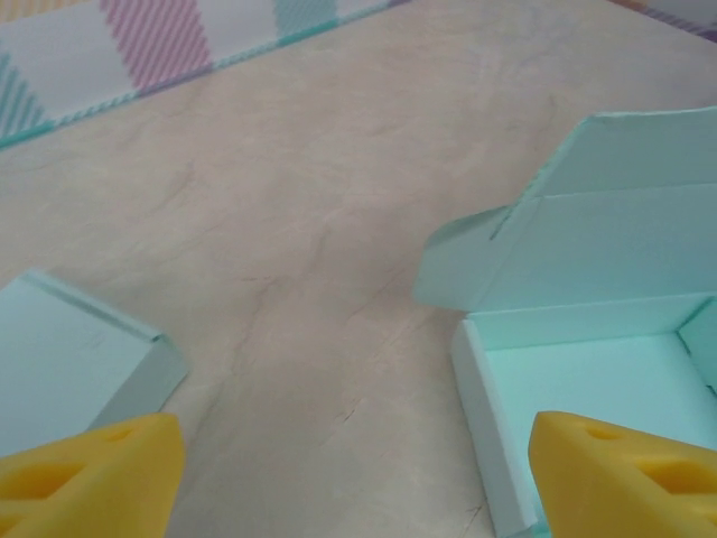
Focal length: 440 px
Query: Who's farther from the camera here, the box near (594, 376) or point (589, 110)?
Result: Point (589, 110)
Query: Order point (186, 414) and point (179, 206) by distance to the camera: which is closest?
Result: Point (186, 414)
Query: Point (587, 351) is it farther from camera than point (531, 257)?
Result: Yes
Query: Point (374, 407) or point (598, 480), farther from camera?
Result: Point (374, 407)
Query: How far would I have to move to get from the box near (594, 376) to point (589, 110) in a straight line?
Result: Roughly 28 centimetres
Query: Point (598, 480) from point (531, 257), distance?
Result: Roughly 13 centimetres
